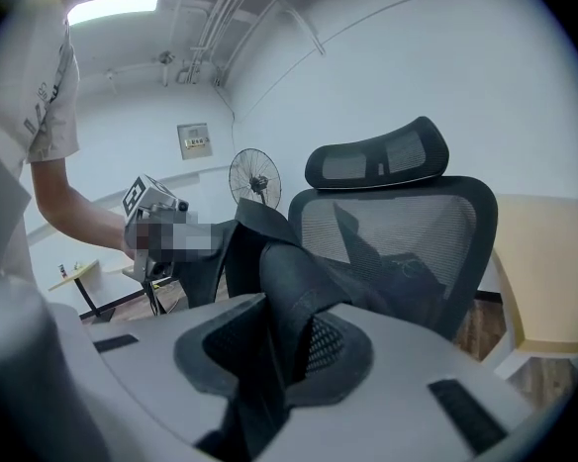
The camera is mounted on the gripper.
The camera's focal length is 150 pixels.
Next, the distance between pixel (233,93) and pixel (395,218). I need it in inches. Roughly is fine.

115 inches.

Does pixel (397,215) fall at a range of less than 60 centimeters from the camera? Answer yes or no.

Yes.

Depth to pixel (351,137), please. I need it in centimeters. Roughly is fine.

101 centimeters.

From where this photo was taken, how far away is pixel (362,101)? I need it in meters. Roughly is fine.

0.82 meters.

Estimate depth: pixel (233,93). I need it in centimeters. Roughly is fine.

179 centimeters.

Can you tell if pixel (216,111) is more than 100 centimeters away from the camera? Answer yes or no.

Yes.

